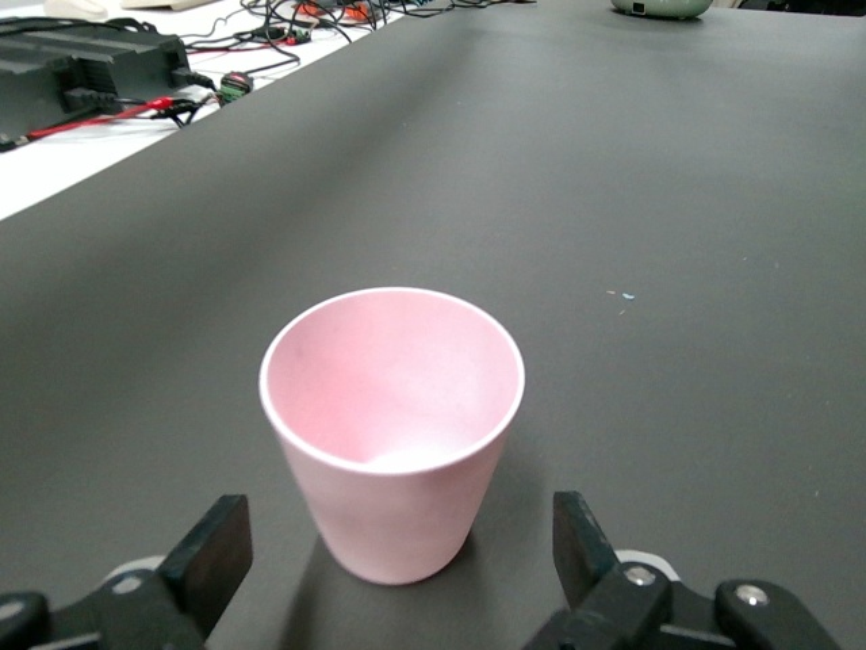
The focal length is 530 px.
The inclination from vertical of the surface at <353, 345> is 10 degrees.
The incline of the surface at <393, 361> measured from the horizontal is 85 degrees.
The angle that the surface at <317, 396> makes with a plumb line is 4 degrees.
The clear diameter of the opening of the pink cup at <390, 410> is 2.7 inches.
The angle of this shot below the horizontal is 38 degrees.
